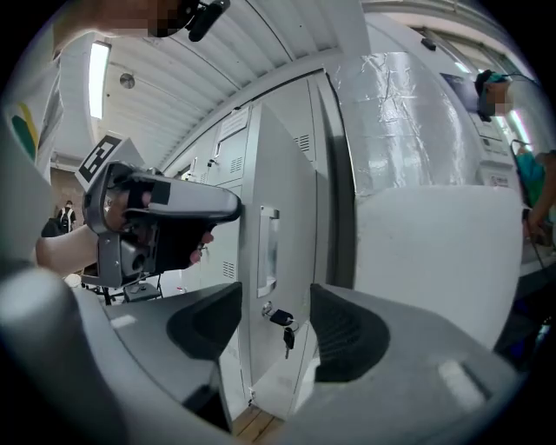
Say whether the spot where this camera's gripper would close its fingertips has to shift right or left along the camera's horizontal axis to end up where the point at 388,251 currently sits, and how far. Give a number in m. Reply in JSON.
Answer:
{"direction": "right", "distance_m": 0.229}

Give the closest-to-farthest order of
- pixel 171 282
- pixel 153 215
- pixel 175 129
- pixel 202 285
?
pixel 153 215, pixel 202 285, pixel 171 282, pixel 175 129

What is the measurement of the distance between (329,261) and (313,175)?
0.235 meters

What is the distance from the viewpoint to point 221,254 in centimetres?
53.1

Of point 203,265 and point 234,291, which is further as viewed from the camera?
point 203,265

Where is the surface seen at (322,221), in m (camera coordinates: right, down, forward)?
(0.124, 0.006, 0.332)

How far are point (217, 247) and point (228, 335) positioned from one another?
530 mm

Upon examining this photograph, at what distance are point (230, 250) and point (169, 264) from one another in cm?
39.5

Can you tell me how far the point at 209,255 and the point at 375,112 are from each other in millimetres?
862

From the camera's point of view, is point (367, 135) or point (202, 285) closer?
point (367, 135)

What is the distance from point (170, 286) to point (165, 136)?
2.700 m

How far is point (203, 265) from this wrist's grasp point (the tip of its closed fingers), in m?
0.642

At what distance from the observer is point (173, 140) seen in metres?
2.047

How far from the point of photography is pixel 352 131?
0.324m

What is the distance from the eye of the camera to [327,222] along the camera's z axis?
32.6 cm

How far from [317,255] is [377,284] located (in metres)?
0.155

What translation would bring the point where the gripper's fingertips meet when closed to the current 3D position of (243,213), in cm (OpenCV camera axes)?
(-2.5, -5.9, 2.5)

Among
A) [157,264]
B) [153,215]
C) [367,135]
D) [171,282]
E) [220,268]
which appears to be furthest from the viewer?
[171,282]

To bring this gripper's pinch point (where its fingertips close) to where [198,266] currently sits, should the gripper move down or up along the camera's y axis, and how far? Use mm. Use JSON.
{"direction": "down", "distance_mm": 207}

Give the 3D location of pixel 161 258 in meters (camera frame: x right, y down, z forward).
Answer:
(-0.125, 0.044, 0.114)

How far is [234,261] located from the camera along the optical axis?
0.485 metres

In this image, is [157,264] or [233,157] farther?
[233,157]

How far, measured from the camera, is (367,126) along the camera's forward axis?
30.0cm

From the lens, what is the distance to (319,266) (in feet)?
1.049

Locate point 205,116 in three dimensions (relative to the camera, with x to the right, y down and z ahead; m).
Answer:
(-1.104, -1.626, 1.614)

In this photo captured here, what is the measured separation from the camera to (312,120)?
371mm

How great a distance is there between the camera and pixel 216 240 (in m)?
0.558
